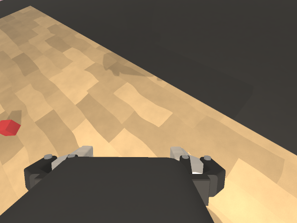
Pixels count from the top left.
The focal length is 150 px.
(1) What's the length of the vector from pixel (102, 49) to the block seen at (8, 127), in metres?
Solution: 0.289
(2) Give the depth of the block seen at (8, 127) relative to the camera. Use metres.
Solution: 0.288
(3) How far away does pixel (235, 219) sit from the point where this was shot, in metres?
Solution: 0.186
